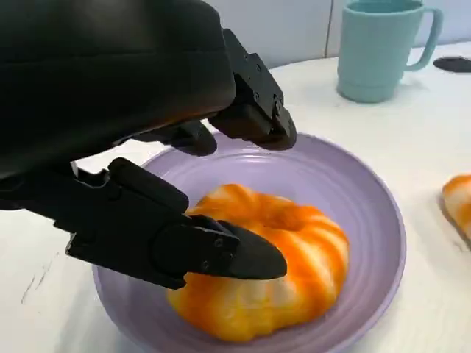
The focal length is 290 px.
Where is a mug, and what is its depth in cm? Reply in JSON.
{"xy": [380, 29], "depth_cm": 26.5}
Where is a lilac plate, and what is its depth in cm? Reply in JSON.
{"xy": [316, 174], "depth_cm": 23.5}
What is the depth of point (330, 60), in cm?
42.2
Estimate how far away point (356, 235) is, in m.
0.190
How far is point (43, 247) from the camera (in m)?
0.214
